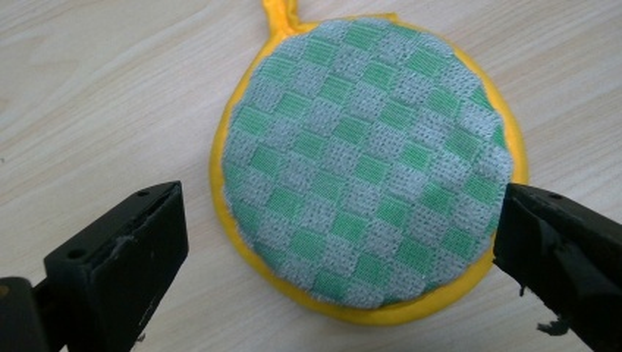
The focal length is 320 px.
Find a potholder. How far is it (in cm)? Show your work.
Location: (368, 150)
Edges: (316, 310), (416, 28)
Apparent size = sqrt((416 - 316)^2 + (310 - 28)^2) = 299 px
Real size ≈ 11.5 cm
Depth = focal length * real size / apparent size = 320 * 11.5 / 299 = 12.3 cm
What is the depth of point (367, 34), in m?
0.12
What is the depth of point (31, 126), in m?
0.16
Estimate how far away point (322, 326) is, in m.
0.14
